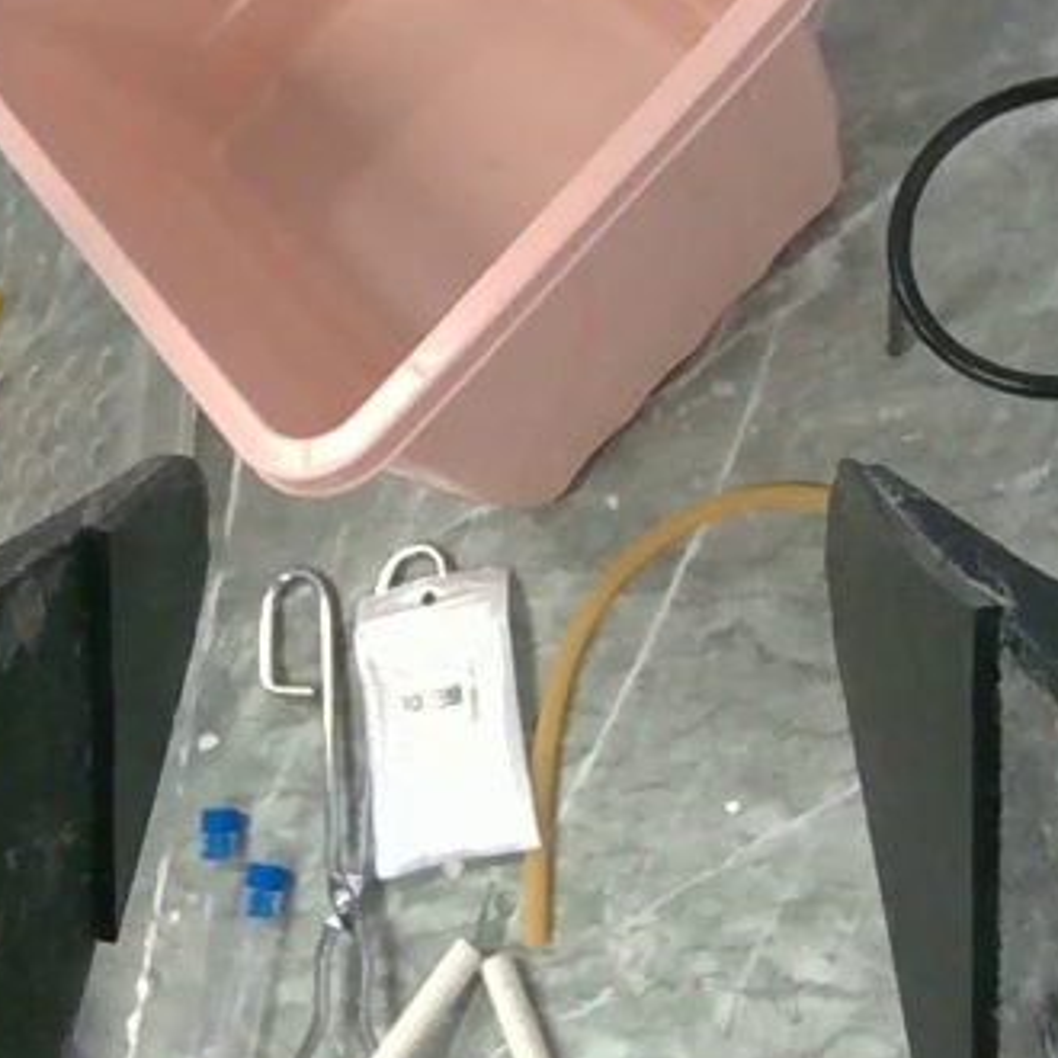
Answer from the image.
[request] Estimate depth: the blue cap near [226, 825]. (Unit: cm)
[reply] The camera is 49.0 cm from the blue cap near [226, 825].
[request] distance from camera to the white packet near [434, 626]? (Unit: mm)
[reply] I'd say 482 mm.
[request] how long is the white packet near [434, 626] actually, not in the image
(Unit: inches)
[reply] Somewhere around 3.7 in.
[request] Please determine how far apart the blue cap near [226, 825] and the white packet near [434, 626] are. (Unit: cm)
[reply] Around 10.4 cm.
